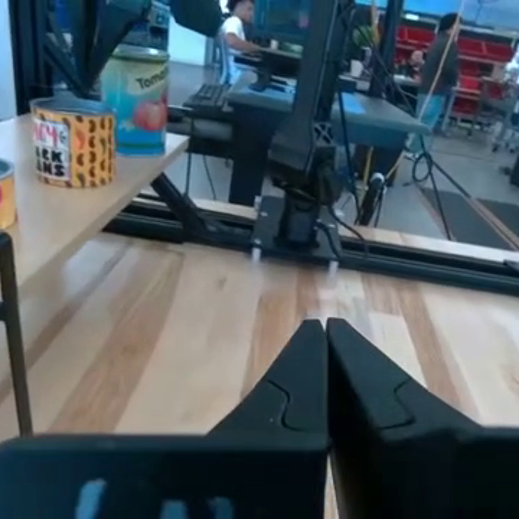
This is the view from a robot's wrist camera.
the blue-labelled can seen at (x=133, y=78) size along longest axis ... 99 mm
the blue-labelled can seen at (x=133, y=78) span across ... 60 mm
